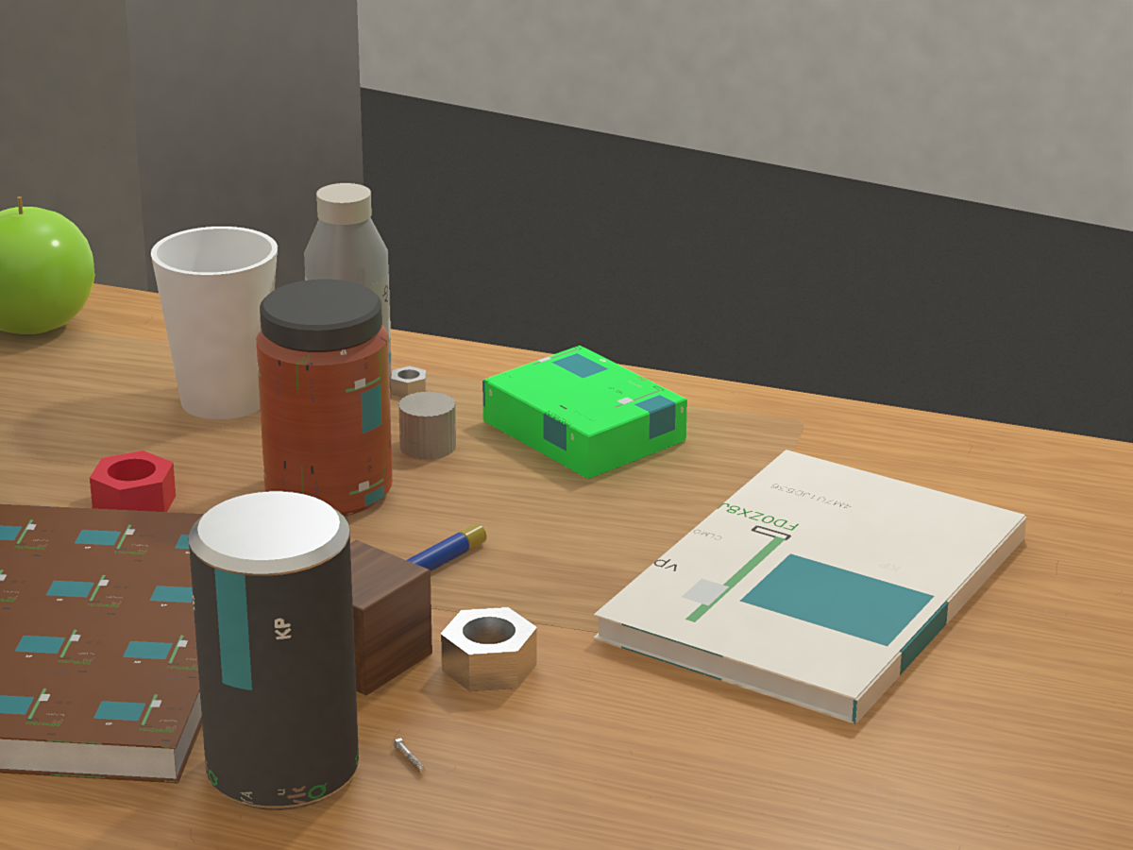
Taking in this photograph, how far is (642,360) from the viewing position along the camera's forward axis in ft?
11.38

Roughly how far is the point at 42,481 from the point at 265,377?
15.1cm

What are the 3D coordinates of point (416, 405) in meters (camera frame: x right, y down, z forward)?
(-0.081, -0.010, 1.314)

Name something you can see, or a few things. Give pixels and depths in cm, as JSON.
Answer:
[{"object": "cap", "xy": [427, 425], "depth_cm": 130.5}, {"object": "can", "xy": [275, 649], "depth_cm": 98.6}]

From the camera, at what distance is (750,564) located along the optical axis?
1.19 m

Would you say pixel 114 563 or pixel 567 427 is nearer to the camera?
pixel 114 563

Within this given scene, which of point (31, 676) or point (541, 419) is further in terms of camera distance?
point (541, 419)

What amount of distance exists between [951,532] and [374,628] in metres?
0.31

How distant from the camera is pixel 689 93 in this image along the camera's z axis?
4206 mm

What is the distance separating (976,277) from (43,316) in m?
2.51

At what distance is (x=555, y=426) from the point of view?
1.30 m

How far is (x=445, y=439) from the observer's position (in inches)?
51.69

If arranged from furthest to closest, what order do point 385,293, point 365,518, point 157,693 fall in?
point 385,293 > point 365,518 > point 157,693

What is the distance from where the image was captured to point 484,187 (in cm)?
407.6

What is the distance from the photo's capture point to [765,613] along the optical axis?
1145 mm

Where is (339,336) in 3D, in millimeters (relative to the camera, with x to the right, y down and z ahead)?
(-113, -44, 1207)

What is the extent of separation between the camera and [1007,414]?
3318 mm

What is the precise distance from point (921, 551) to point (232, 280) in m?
0.40
